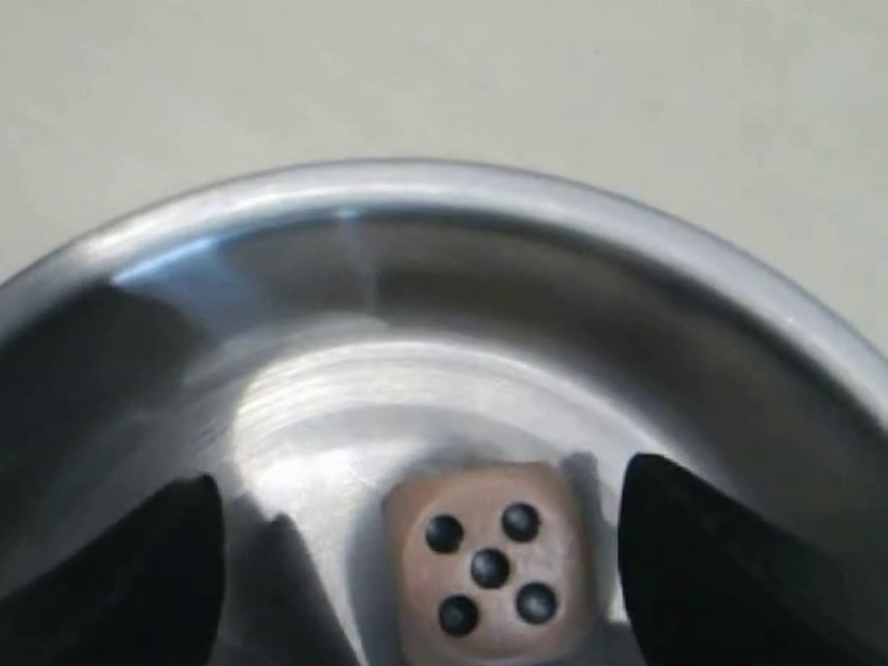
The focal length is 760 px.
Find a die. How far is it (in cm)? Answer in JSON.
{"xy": [489, 551], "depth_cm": 11.2}
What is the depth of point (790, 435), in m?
0.118
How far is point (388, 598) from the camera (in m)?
0.139
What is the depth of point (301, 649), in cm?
13.8
